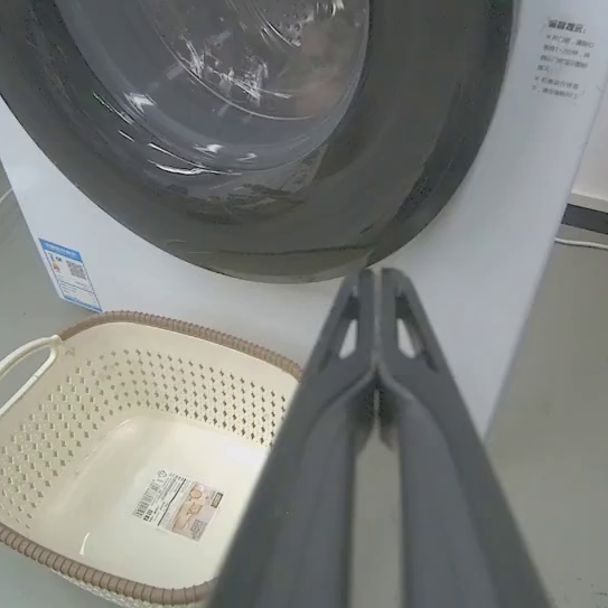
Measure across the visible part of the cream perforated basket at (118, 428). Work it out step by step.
Real span: about 25.6 cm
Opposite edges: (57, 573), (165, 318)
Span in pixels = sqrt((165 - 57)^2 + (573 - 318)^2) = 277 px
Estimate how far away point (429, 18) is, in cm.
31.9
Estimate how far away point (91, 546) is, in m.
0.545
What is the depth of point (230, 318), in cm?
63.9
